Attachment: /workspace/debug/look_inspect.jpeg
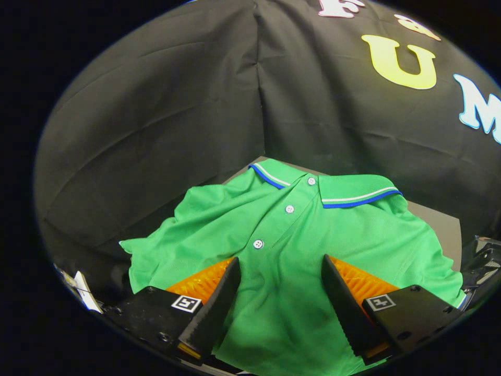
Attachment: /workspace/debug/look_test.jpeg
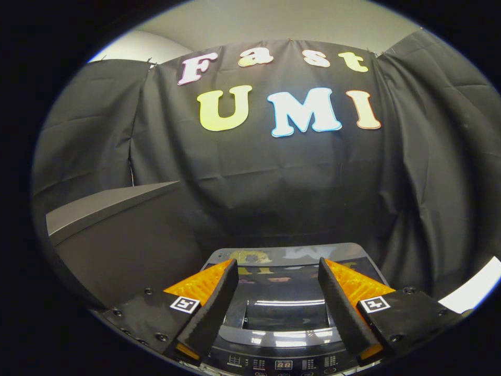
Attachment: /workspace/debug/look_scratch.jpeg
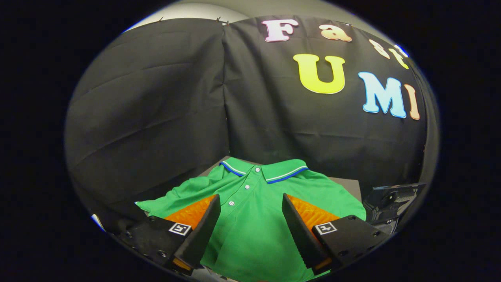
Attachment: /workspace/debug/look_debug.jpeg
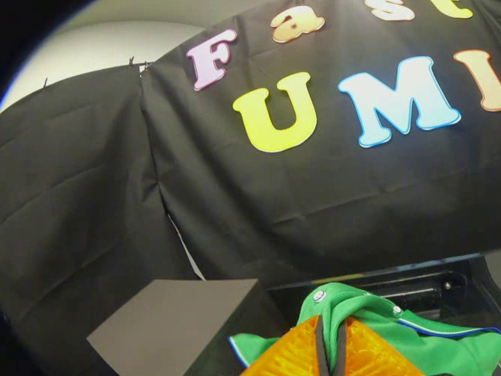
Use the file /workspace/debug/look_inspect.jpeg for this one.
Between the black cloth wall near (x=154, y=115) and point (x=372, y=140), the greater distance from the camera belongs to point (x=372, y=140).
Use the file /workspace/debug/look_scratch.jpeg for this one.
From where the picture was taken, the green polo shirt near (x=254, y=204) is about 18.3 cm away.
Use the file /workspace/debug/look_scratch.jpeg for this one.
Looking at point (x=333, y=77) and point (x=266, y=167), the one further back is point (x=333, y=77).
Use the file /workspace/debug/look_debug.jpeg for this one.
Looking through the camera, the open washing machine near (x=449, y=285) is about 20.5 cm away.
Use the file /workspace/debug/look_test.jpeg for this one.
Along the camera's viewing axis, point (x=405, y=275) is 53.1 cm out.
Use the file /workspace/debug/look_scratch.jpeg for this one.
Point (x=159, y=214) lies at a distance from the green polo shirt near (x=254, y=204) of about 16.3 cm.
